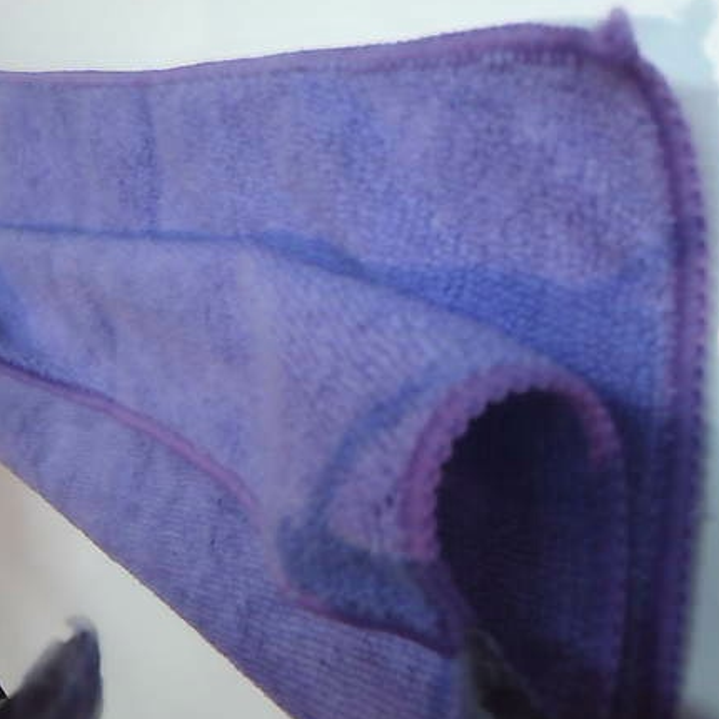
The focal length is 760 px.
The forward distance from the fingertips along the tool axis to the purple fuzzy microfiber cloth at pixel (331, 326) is 5 cm.
